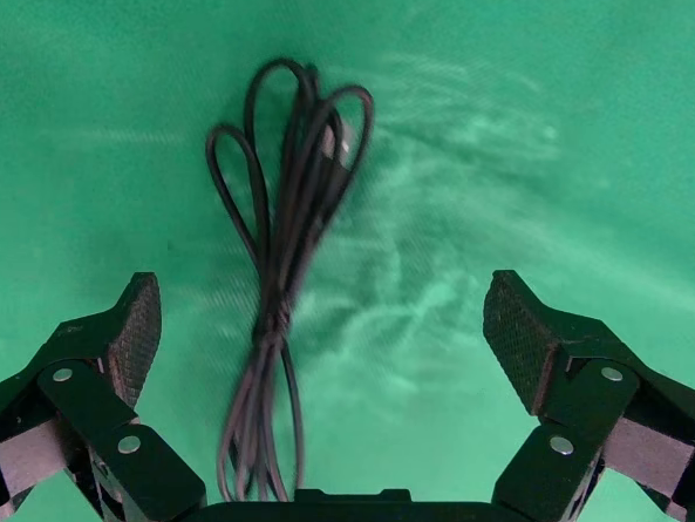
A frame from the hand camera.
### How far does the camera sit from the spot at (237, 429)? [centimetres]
Around 17.1 cm.

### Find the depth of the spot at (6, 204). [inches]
Around 5.3 in.

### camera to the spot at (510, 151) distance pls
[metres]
Around 0.176 m.

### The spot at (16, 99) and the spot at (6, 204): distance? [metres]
Around 0.029 m.

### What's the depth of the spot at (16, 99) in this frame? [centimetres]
Around 13.0 cm.

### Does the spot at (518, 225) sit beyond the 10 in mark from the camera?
No.

